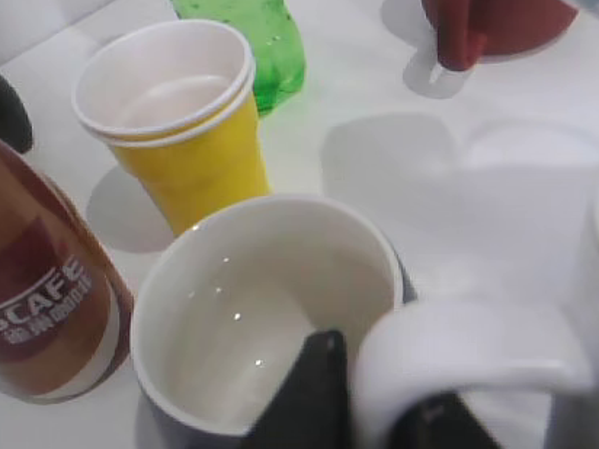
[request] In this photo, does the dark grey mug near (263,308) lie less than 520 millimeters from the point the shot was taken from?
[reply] Yes
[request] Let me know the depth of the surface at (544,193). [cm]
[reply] Around 31.3 centimeters.
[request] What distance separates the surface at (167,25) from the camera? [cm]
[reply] About 31.2 centimeters.
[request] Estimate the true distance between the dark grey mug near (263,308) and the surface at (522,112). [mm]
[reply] About 178 millimeters apart.
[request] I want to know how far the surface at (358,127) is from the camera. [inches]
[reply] Close to 14.5 inches.
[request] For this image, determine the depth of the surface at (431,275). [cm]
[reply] About 29.6 centimeters from the camera.
